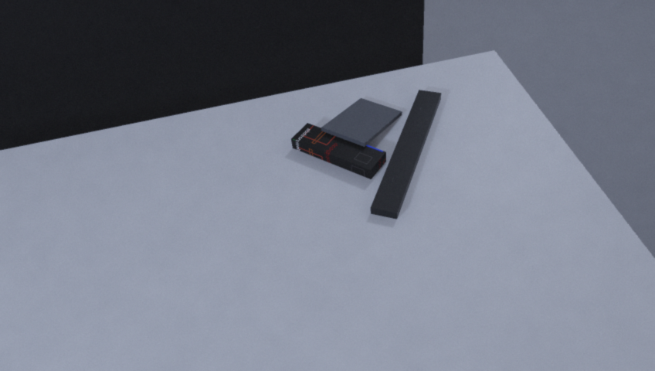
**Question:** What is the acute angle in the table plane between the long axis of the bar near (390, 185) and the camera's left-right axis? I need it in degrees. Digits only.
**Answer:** 70

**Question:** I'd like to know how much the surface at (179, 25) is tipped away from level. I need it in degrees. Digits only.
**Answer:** 90

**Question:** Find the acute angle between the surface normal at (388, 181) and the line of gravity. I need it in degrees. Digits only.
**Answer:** 0

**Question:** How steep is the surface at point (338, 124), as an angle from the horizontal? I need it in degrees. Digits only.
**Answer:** 10

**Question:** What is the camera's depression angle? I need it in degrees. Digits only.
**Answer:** 45

